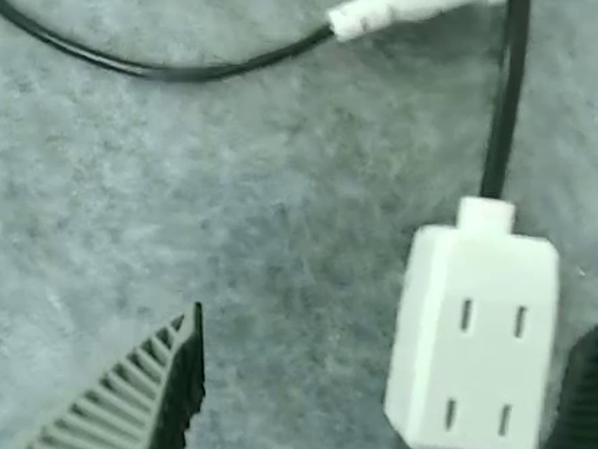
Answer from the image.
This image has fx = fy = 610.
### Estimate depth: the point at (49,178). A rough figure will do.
about 13 centimetres

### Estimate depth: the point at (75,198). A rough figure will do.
about 13 centimetres

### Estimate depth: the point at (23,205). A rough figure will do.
about 13 centimetres

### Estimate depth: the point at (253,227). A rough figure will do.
about 13 centimetres

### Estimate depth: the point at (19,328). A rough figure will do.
about 13 centimetres

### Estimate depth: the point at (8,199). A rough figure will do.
about 13 centimetres

